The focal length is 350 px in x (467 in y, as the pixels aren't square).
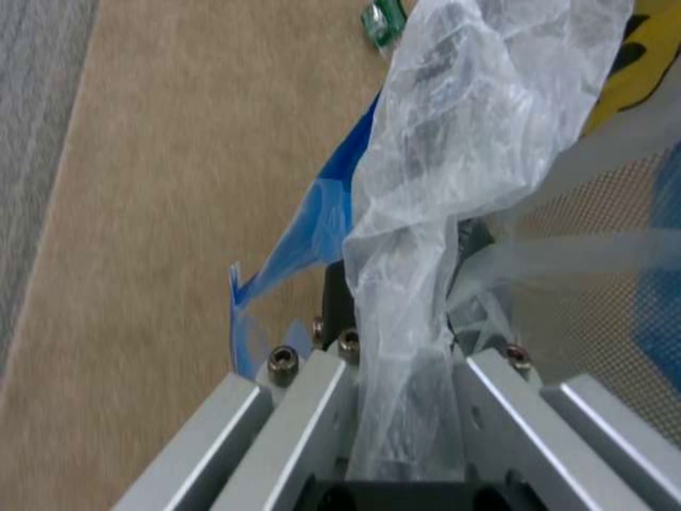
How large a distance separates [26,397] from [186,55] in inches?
14.77

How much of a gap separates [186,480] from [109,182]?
1.525 feet

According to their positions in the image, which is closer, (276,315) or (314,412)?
(314,412)

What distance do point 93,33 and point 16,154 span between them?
16.8 cm

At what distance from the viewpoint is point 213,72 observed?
1.639 feet

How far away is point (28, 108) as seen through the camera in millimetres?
450

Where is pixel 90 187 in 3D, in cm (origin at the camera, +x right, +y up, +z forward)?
(-31.1, 6.6, 42.5)

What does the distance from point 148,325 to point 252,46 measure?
338 mm

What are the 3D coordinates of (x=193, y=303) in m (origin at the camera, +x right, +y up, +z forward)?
(-0.171, -0.040, 0.399)

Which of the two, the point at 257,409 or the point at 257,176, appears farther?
the point at 257,176

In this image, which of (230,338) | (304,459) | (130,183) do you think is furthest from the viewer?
(130,183)

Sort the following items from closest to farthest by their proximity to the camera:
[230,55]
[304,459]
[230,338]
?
[304,459], [230,338], [230,55]

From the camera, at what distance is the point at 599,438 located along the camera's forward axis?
0.070 metres

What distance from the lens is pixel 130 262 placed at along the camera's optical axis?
40.4 cm

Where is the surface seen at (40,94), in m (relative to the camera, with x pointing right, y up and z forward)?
(-0.404, 0.164, 0.459)

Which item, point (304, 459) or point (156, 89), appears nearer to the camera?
point (304, 459)

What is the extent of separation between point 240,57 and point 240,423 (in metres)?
0.522

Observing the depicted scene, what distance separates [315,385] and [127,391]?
36.6 centimetres

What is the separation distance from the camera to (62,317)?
1.235 feet

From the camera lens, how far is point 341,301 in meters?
0.122

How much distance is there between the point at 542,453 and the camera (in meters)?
0.065

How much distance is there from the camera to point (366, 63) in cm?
54.0

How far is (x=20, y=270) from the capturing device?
38.7 cm
